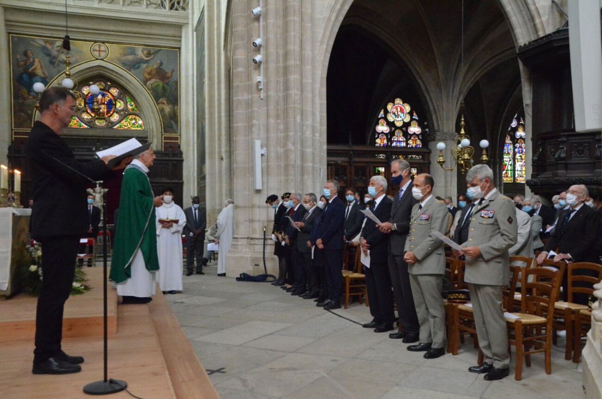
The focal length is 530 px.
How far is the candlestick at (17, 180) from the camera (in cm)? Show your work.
Endpoints: (17, 169), (17, 191)
True size ≈ 20.5 cm
Apparent size = 191 − 169 = 22 px
Depth = focal length × true size ÷ apparent size = 530 × 20.5 ÷ 22 = 493.9 cm
